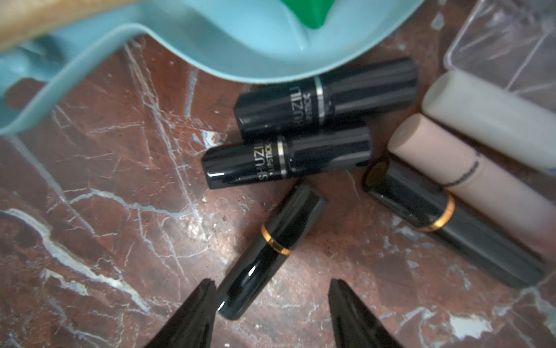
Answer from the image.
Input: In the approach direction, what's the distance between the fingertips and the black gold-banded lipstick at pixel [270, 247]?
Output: Approximately 0.8 centimetres.
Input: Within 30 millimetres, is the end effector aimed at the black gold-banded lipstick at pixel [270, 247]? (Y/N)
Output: Y
